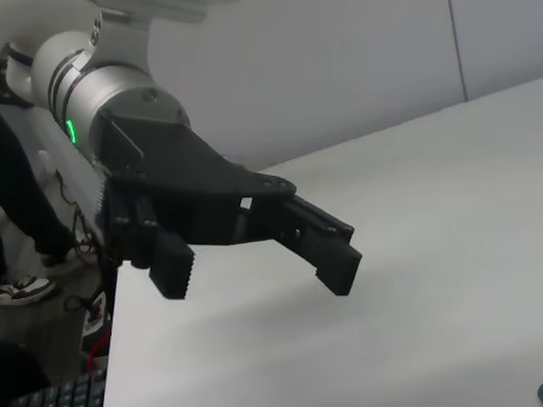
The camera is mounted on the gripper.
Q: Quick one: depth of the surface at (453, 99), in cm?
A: 81.0
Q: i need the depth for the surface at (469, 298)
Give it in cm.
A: 48.2
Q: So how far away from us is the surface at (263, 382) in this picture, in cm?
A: 46.7
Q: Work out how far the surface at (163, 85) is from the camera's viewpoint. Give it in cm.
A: 76.7
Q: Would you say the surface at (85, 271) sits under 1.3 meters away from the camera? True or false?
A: False
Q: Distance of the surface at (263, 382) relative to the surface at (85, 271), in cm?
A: 177.0
